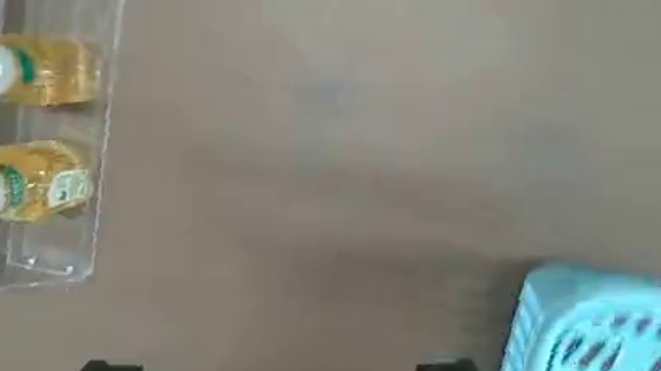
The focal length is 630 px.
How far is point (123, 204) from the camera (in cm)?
62.2
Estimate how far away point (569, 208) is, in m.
0.60
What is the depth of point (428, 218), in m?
0.61
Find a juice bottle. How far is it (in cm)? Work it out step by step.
Pixel: (24, 183)
Edge pixels: (11, 146), (20, 220)
Span in the image = sqrt((20 - 11)^2 + (220 - 146)^2) = 75 px
Actual span ≈ 6.5 cm
Depth = focal length * actual span / span in the image = 630 * 6.5 / 75 = 54.6 cm
